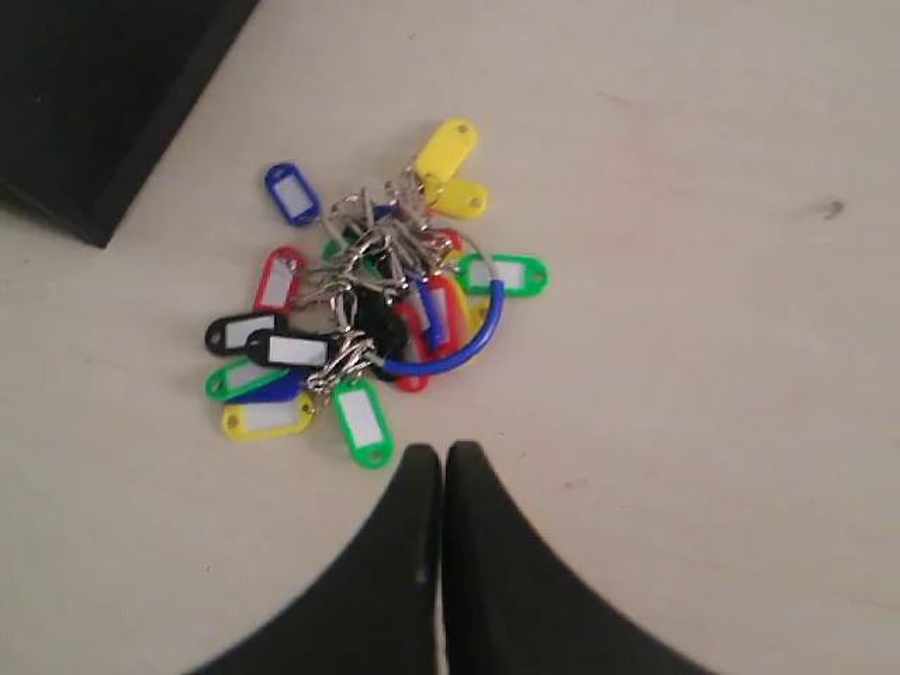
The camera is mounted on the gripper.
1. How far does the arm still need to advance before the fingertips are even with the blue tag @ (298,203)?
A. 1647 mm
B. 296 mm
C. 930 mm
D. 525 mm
B
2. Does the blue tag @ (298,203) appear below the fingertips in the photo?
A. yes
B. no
B
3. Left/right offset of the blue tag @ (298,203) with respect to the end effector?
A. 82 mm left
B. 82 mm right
A
